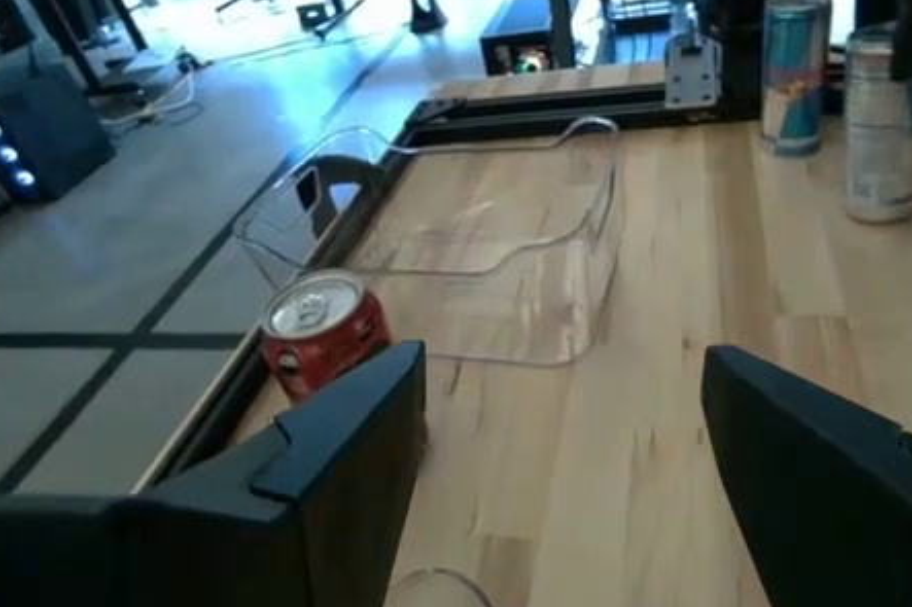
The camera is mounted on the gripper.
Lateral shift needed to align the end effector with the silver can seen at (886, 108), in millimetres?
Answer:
248 millimetres to the right.
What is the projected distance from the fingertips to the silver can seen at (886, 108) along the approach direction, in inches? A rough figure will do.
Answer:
14 inches.
